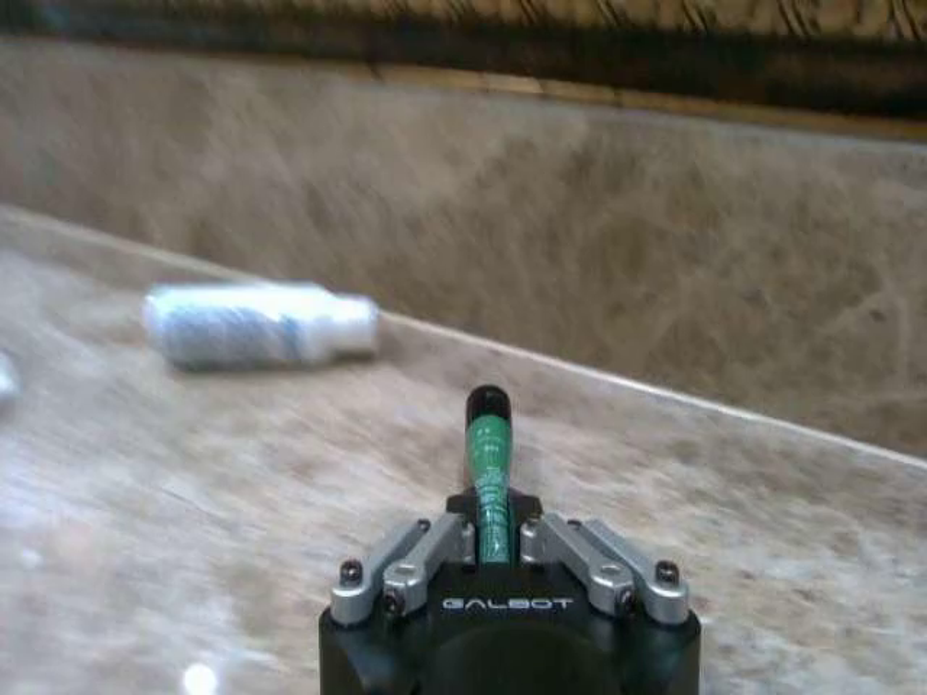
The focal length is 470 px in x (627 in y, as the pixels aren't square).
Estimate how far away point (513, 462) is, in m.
0.257
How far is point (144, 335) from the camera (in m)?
0.338
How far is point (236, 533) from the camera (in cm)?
22.4
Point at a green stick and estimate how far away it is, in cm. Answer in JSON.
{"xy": [488, 472], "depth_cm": 20.8}
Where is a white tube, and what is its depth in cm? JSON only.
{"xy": [261, 325], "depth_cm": 29.2}
